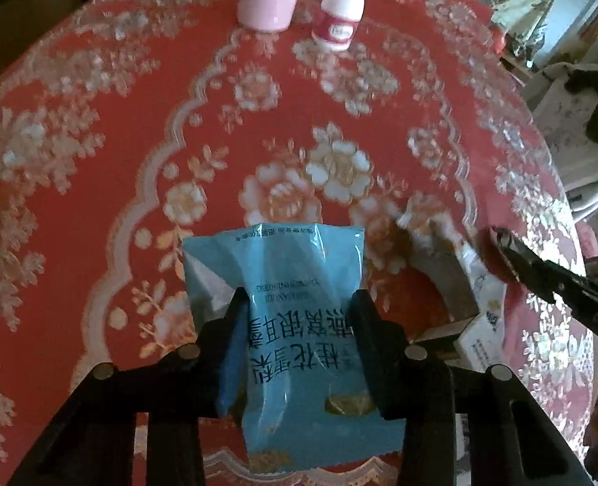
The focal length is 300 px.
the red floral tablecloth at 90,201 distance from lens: 16.2 centimetres
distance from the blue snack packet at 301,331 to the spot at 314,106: 20.5 centimetres
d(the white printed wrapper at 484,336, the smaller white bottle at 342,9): 32.6 centimetres
